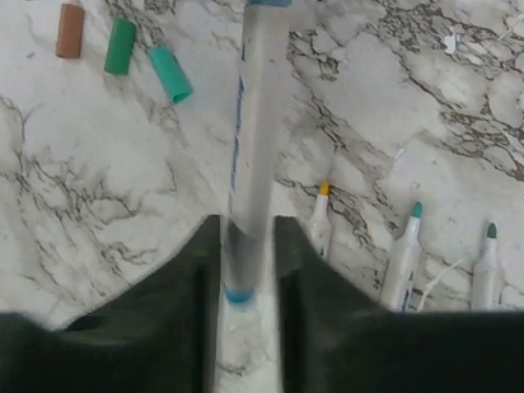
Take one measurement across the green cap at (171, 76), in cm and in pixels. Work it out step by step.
True size ≈ 3.2 cm
Edge pixels: (157, 47), (183, 99)
Size in the image = √((183 − 157)² + (99 − 47)²) = 58 px
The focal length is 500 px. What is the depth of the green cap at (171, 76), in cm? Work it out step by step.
Distance = focal length × true size / size in the image = 500 × 3.2 / 58 = 27.6 cm
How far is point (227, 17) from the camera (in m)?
0.27
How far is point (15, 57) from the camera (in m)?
0.31
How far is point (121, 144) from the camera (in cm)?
28.4
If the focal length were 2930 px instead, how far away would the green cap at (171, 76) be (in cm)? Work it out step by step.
Distance = focal length × true size / size in the image = 2930 × 3.2 / 58 = 161.7 cm
